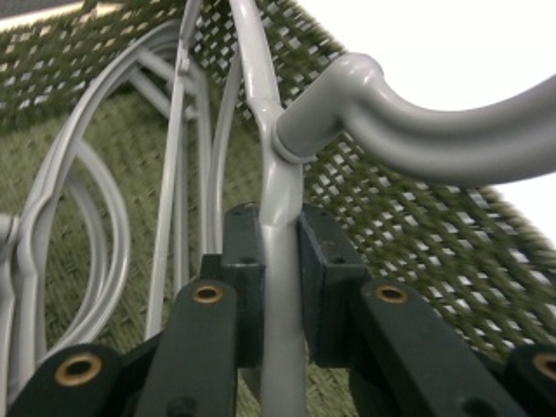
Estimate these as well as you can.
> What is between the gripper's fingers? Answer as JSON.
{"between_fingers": "a smooth grey rod"}
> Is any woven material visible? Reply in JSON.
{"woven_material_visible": true}
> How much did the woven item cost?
Can't tell from the photo.
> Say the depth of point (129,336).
21.9 centimeters
